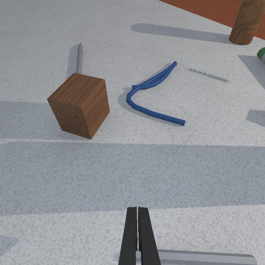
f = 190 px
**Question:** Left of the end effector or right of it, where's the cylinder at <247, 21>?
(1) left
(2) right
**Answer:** (2)

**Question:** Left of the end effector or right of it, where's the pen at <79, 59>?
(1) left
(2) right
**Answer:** (1)

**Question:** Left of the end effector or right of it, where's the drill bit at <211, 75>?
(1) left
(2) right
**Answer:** (2)

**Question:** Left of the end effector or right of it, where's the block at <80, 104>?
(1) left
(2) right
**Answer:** (1)

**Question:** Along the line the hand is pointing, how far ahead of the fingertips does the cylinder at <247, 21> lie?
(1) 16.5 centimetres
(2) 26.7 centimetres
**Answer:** (2)

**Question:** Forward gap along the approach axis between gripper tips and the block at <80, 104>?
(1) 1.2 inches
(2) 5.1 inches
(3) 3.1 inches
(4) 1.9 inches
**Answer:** (3)

